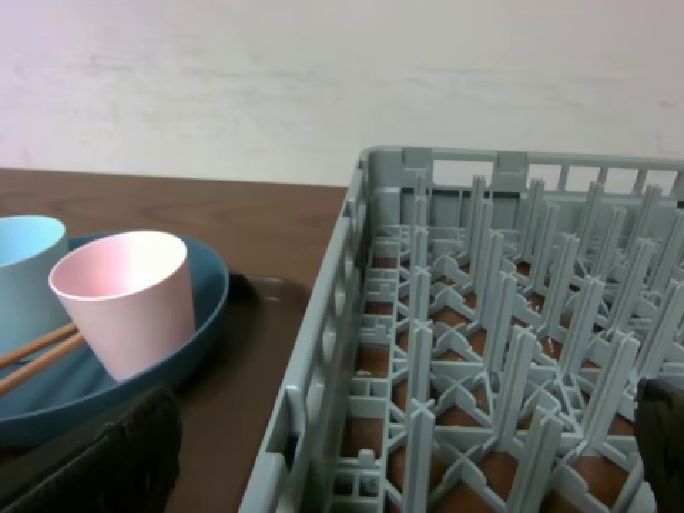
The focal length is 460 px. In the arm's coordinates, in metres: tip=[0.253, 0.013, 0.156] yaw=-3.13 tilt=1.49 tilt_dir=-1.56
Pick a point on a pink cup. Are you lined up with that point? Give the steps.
Pink cup: pixel (131, 262)
Going straight down, the gripper lands: below the image
Offset right in the image ≈ -0.179 m
Offset up in the image ≈ 0.201 m
Image right, in the arm's axes = (cos(yaw), sin(yaw)) = (cos(-3.13), sin(-3.13)) = (-1.000, -0.012)
Image up, in the arm's axes = (-sin(yaw), cos(yaw)) = (0.012, -1.000)
Move = offset right × image right + offset up × image up = -0.179 × (-1.000, -0.012) + 0.201 × (0.012, -1.000) = (0.181, -0.199) m
Goal = tip + move = (0.253, 0.013) + (0.181, -0.199) = (0.434, -0.186) m
Length of the move = √(0.181² + (-0.199)²) = 0.269 m
Lined up (within 0.02 m)? 0.269 ≥ 0.02, so no
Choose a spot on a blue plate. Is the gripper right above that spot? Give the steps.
Blue plate: pixel (64, 382)
Going straight down, the gripper lands: below the image
Offset right in the image ≈ -0.222 m
Offset up in the image ≈ 0.160 m
Image right, in the arm's axes = (cos(yaw), sin(yaw)) = (cos(-3.13), sin(-3.13)) = (-1.000, -0.012)
Image up, in the arm's axes = (-sin(yaw), cos(yaw)) = (0.012, -1.000)
Move = offset right × image right + offset up × image up = -0.222 × (-1.000, -0.012) + 0.160 × (0.012, -1.000) = (0.224, -0.157) m
Goal = tip + move = (0.253, 0.013) + (0.224, -0.157) = (0.477, -0.144) m
Length of the move = √(0.224² + (-0.157)²) = 0.274 m
Lined up (within 0.02 m)? 0.274 ≥ 0.02, so no
